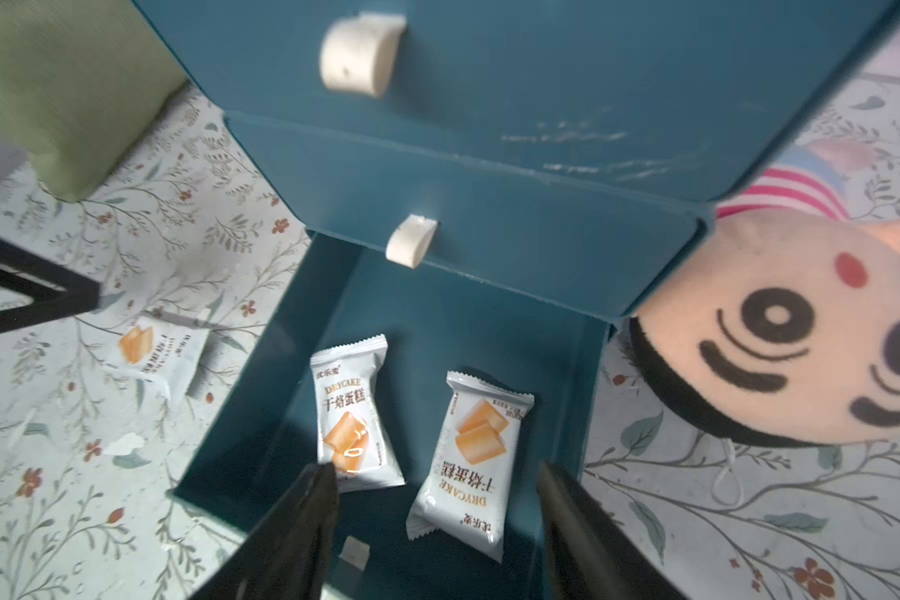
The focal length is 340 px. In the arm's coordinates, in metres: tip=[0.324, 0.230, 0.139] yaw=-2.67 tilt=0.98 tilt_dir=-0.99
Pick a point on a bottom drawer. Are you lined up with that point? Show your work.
Bottom drawer: at (454, 323)
Going straight down, the gripper lands at: (467, 490)
Offset right in the picture ≈ -0.006 m
Offset up in the picture ≈ 0.101 m
Picture right, in the arm's axes = (cos(yaw), sin(yaw)) = (cos(-2.67), sin(-2.67)) = (-0.891, -0.454)
Picture up, in the arm's axes = (-sin(yaw), cos(yaw)) = (0.454, -0.891)
Move = offset right × picture right + offset up × picture up = -0.006 × (-0.891, -0.454) + 0.101 × (0.454, -0.891) = (0.051, -0.087) m
Target = tip + move = (0.324, 0.230) + (0.051, -0.087) = (0.375, 0.143) m
Distance to move = √(0.051² + (-0.087)²) = 0.101 m
Lined up (within 0.02 m)? 0.101 ≥ 0.02, so no
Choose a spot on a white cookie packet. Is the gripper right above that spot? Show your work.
White cookie packet: at (157, 351)
Going straight down, the gripper lands at: (467, 490)
Offset right in the picture ≈ -0.237 m
Offset up in the picture ≈ 0.086 m
Picture right, in the arm's axes = (cos(yaw), sin(yaw)) = (cos(-2.67), sin(-2.67)) = (-0.891, -0.454)
Picture up, in the arm's axes = (-sin(yaw), cos(yaw)) = (0.454, -0.891)
Move = offset right × picture right + offset up × picture up = -0.237 × (-0.891, -0.454) + 0.086 × (0.454, -0.891) = (0.250, 0.031) m
Target = tip + move = (0.324, 0.230) + (0.250, 0.031) = (0.574, 0.261) m
Distance to move = √(0.250² + 0.031²) = 0.252 m
Lined up (within 0.02 m)? 0.252 ≥ 0.02, so no
